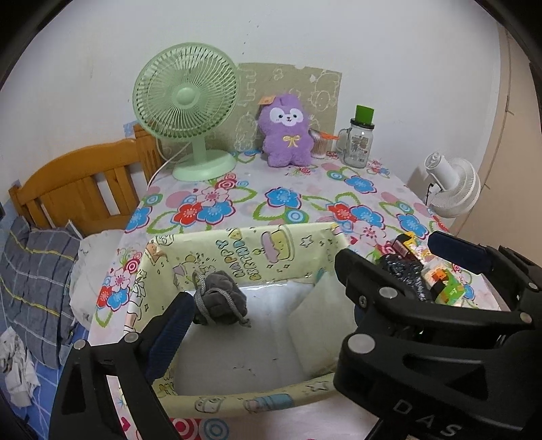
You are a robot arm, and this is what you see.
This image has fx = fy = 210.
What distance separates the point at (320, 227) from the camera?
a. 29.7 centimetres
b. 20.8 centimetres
b. 20.8 centimetres
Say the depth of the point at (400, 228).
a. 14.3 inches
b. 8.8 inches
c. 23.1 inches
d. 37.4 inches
a. 14.3 inches
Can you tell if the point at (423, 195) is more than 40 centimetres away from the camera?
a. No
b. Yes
b. Yes
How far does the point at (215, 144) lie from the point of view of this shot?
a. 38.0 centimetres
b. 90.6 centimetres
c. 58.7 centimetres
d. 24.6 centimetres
c. 58.7 centimetres
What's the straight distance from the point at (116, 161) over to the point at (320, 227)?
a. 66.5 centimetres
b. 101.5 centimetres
a. 66.5 centimetres
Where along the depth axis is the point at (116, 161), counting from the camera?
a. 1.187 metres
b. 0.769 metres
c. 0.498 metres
c. 0.498 metres
